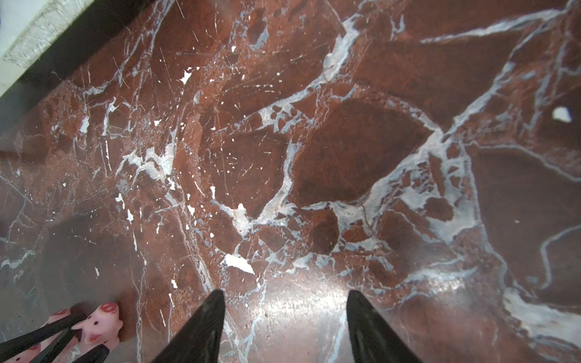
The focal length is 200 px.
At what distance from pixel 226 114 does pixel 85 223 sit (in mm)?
220

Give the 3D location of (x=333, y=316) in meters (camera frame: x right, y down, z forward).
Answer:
(0.034, 0.083, 0.136)

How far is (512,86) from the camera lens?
0.10 m

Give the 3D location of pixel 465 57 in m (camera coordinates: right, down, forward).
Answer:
(0.099, -0.063, 0.111)

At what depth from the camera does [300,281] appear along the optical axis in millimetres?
144

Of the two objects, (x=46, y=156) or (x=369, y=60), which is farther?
(x=46, y=156)

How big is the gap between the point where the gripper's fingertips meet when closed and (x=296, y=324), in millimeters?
68

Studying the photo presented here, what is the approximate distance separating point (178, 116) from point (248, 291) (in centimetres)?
15.4

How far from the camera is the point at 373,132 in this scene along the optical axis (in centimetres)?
12.7

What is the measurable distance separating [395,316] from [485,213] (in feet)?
0.24

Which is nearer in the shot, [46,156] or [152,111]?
[152,111]

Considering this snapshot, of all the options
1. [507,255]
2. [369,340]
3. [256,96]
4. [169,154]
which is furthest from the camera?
[169,154]

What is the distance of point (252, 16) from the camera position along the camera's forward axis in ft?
0.52

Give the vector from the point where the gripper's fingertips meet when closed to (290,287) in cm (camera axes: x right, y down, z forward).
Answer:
(0.7, 2.0, 5.3)

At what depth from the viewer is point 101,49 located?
227 millimetres

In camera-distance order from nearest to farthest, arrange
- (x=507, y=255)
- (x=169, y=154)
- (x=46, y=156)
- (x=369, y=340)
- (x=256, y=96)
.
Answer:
(x=369, y=340)
(x=507, y=255)
(x=256, y=96)
(x=169, y=154)
(x=46, y=156)

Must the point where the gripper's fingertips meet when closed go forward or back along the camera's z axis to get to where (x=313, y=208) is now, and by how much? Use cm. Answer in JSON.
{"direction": "forward", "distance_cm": 4.7}

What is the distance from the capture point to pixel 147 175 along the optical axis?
0.660ft

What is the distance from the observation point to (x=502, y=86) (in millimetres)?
105

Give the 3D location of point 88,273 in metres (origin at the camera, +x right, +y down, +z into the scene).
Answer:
(-0.224, 0.098, 0.237)

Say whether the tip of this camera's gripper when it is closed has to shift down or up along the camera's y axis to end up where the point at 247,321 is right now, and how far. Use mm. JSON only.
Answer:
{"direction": "down", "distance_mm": 51}

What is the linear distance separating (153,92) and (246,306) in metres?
0.20

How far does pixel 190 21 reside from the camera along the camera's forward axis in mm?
181

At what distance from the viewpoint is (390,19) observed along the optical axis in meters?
0.12

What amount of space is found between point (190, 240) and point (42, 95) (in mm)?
302

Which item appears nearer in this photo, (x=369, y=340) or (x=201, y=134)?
(x=369, y=340)

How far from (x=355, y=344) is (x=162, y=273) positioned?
0.18 meters
